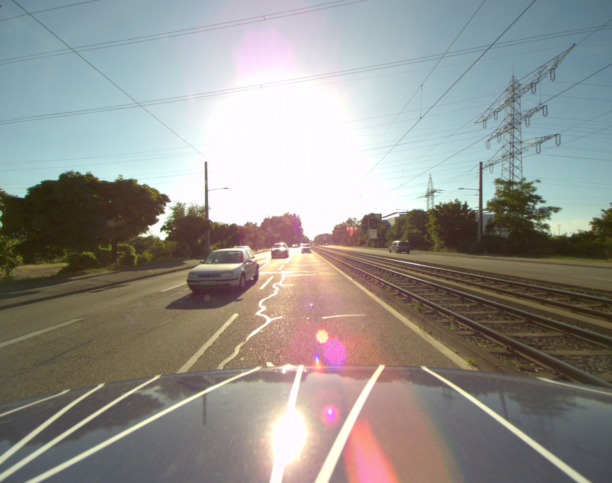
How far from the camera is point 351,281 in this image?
9834mm

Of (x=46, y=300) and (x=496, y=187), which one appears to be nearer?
(x=46, y=300)

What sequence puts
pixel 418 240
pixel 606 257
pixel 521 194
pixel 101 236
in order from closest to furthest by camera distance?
pixel 101 236 → pixel 606 257 → pixel 521 194 → pixel 418 240

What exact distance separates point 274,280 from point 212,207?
27279mm

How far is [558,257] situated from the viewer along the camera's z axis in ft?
68.1

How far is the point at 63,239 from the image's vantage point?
39.2 feet

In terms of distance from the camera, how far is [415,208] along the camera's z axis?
66276 millimetres

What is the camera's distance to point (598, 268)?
50.1 ft

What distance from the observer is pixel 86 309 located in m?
6.51

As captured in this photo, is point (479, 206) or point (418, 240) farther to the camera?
point (418, 240)

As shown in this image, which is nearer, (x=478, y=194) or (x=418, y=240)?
(x=478, y=194)

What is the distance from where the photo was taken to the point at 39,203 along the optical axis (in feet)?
35.4

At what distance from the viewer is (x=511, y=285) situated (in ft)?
29.2

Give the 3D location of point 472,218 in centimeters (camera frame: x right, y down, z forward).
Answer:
(2384, -327, 3465)

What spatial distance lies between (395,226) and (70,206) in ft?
232

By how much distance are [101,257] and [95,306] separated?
3534cm

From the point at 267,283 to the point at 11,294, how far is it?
876cm

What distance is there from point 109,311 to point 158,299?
1.38m

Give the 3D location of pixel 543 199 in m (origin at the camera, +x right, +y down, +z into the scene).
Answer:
(25.36, -4.47, 26.11)

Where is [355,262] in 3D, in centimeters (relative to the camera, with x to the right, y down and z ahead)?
(415, 185, 2030)

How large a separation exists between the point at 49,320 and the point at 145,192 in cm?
974

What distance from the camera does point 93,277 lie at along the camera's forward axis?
1180 cm

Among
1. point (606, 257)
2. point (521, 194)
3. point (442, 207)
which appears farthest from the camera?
point (442, 207)
